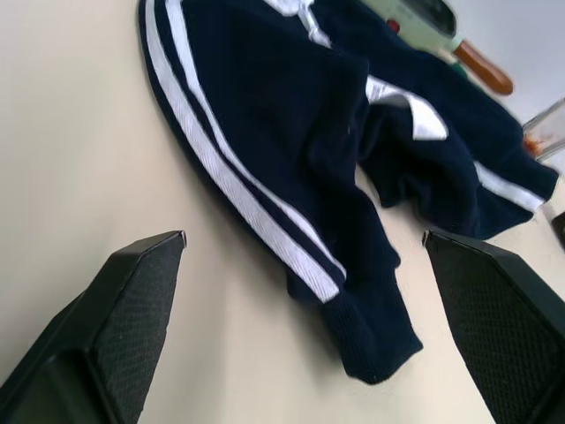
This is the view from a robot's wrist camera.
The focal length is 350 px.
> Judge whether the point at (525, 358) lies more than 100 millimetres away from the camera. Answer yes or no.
No
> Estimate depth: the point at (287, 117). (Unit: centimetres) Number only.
22.2
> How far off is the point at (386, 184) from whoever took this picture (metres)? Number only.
0.269
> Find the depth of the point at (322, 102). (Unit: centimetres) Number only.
22.0
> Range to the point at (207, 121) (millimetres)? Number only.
199
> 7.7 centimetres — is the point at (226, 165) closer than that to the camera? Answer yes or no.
No
